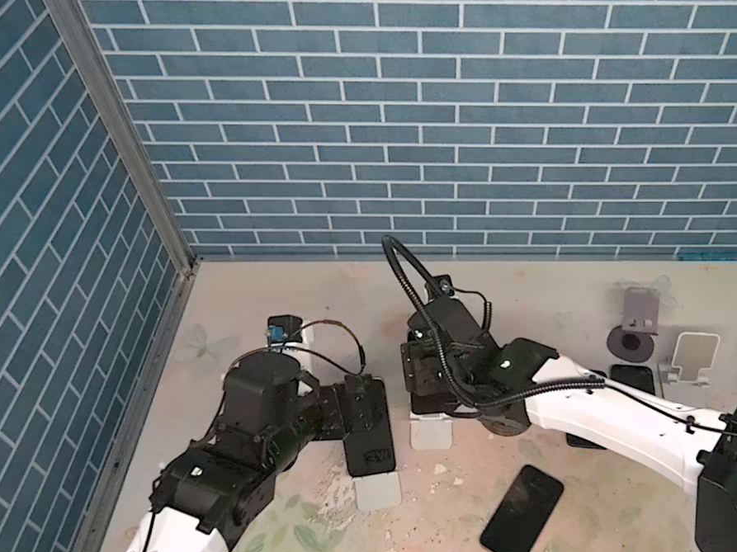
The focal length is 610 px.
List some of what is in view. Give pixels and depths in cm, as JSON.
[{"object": "white stand", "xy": [380, 492], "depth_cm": 91.8}]
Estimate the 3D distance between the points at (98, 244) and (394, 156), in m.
0.509
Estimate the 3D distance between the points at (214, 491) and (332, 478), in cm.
43.4
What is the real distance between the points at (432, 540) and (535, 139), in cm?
68.2
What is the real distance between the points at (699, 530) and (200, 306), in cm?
98.2
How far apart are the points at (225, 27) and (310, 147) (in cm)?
23.1
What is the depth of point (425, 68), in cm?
96.8
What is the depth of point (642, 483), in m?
0.939
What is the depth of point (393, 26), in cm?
91.3
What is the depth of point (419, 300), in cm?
63.7
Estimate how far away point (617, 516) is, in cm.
90.6
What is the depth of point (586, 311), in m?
1.167
